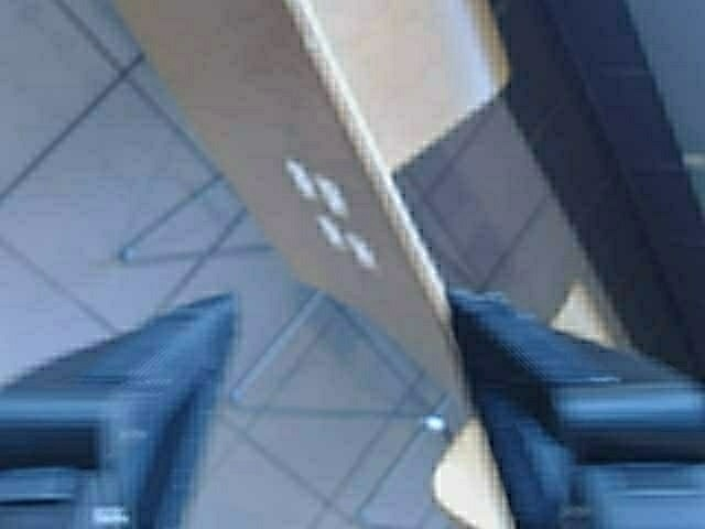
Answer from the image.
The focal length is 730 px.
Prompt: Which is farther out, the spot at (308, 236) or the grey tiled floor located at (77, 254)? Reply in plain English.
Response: It's the grey tiled floor located at (77, 254).

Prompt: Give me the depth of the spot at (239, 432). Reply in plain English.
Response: Close to 1.21 m.

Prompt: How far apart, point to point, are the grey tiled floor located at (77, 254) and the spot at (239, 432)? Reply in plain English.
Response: ~0.41 m

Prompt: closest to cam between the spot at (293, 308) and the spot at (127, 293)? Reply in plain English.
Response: The spot at (127, 293) is the nearer one.

